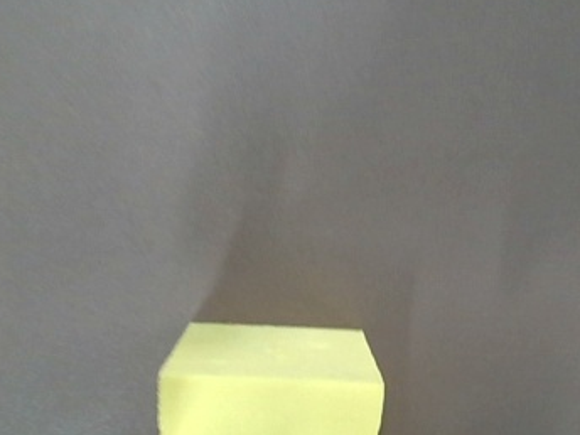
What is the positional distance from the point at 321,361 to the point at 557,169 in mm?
112

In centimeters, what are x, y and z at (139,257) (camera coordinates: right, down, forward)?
(-5.2, 1.4, 23.1)

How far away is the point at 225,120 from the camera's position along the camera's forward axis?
229 millimetres

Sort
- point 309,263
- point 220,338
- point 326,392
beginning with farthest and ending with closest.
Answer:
point 309,263 > point 220,338 > point 326,392

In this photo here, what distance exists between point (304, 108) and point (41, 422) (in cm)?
14.3

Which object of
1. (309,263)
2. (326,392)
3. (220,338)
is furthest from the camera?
(309,263)

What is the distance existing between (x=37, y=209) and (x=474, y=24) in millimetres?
164

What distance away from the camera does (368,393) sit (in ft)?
0.571

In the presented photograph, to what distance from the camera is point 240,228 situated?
0.232 m

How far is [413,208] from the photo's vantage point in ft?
0.760

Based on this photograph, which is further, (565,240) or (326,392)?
(565,240)

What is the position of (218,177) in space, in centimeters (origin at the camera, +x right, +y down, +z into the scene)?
(-2.5, -1.4, 23.0)

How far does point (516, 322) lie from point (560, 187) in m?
0.052

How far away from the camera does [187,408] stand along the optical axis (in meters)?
0.174

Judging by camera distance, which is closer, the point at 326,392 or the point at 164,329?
the point at 326,392

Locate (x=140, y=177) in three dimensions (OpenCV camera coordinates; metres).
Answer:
(-0.051, -0.013, 0.230)

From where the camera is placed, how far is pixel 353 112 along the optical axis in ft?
0.752

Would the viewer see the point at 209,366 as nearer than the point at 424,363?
Yes

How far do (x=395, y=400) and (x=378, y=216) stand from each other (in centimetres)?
6.8

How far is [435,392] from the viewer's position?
0.236 meters

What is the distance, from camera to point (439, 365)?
23.5 cm

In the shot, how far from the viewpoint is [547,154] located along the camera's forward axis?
0.230m

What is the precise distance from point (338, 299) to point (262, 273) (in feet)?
0.094
